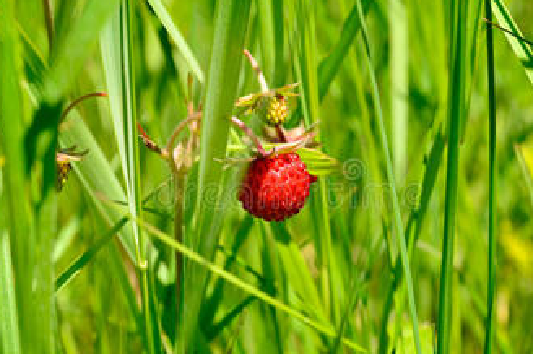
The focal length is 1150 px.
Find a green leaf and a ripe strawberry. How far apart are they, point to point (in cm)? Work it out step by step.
Green leaf: pixel (168, 23), depth ≈ 20.1 cm
Ripe strawberry: pixel (275, 187), depth ≈ 21.5 cm
Gap in the image plane ≈ 3.4 cm
Depth gap = 21.5 - 20.1 = 1.4 cm
Straight-line distance = √(gap in the image plane² + depth gap²) = √(3.4² + 1.4²) = 3.7 cm
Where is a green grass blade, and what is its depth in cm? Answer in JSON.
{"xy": [493, 220], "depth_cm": 20.0}
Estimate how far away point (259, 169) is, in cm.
22.1
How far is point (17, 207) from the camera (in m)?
0.15
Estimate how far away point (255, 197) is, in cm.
21.5
